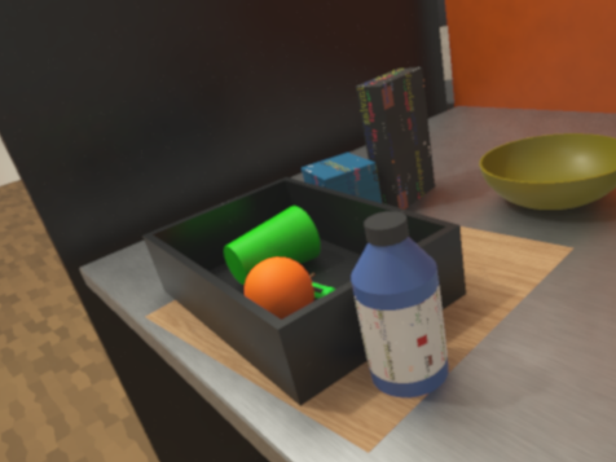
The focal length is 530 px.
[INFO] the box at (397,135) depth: 690 mm.
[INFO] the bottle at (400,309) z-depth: 364 mm.
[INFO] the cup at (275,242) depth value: 589 mm.
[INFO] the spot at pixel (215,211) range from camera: 662 mm.
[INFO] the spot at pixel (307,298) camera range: 493 mm.
